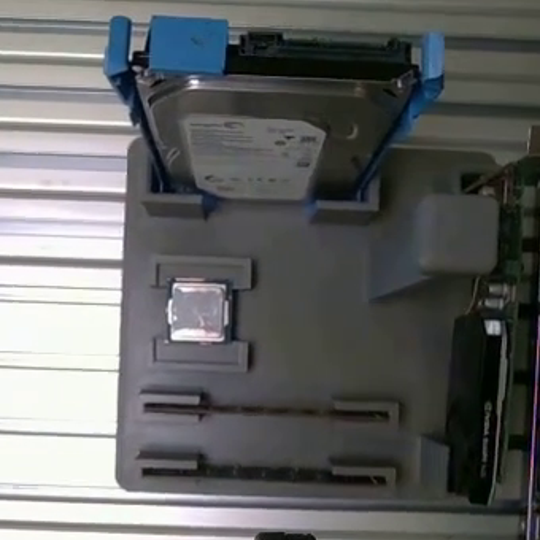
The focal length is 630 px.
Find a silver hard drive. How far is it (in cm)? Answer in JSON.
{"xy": [266, 148], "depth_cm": 27.5}
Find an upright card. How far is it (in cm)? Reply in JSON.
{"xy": [475, 402], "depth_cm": 30.1}
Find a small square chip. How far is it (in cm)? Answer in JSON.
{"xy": [197, 308], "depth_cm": 35.2}
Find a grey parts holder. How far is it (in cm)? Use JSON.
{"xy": [289, 289], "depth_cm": 36.3}
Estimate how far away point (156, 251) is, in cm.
36.2
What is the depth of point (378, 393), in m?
0.365
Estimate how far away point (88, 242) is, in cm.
37.0
